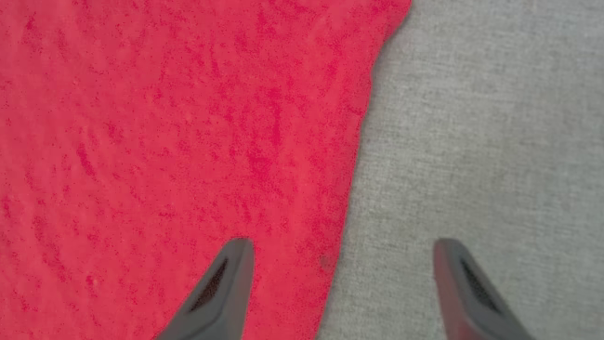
closest between the surface at [384, 285] and the surface at [176, 25]: surface at [384, 285]
closer one (the surface at [554, 293], the surface at [151, 225]): surface at [554, 293]
sensor-to-surface at [173, 226] distance (cm): 19.3
the surface at [365, 167] depth value (cm): 18.8
the surface at [313, 319] depth from viewpoint (cm): 17.5
